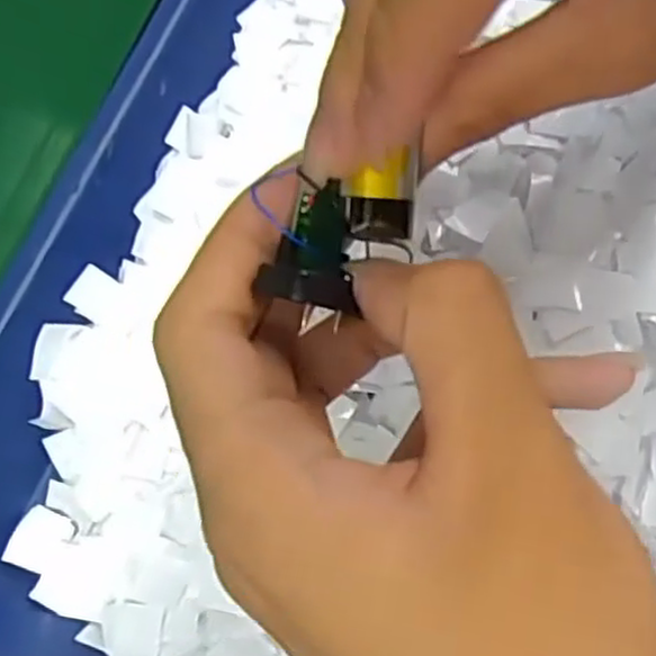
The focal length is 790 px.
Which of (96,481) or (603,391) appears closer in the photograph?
(603,391)

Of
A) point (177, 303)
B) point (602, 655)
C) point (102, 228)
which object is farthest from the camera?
point (102, 228)

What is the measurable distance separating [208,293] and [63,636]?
152mm

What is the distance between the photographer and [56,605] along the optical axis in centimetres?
25.9

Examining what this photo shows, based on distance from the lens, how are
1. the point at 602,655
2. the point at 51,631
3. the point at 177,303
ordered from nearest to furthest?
the point at 602,655 → the point at 177,303 → the point at 51,631

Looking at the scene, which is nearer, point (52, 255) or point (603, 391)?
point (603, 391)

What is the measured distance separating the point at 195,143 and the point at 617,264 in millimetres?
154

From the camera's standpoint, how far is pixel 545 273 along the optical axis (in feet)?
0.82

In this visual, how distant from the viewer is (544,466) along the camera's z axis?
129mm

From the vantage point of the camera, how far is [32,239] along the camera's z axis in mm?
273

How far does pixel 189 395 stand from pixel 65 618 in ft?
0.50

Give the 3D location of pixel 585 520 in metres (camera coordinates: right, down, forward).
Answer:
(0.042, 0.031, 0.126)

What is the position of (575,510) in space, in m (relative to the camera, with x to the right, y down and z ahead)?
(0.040, 0.030, 0.126)

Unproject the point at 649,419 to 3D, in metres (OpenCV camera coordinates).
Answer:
(0.099, 0.028, 0.239)

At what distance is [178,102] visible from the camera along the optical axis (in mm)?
289

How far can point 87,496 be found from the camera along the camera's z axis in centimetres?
26.6

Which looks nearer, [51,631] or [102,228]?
[51,631]

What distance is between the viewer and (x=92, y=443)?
0.886 ft

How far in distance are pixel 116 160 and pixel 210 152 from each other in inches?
1.38

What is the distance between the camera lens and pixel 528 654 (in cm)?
11.3

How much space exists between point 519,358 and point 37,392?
0.19m

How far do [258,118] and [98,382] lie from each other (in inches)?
4.36

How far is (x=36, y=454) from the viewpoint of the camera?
0.894 feet
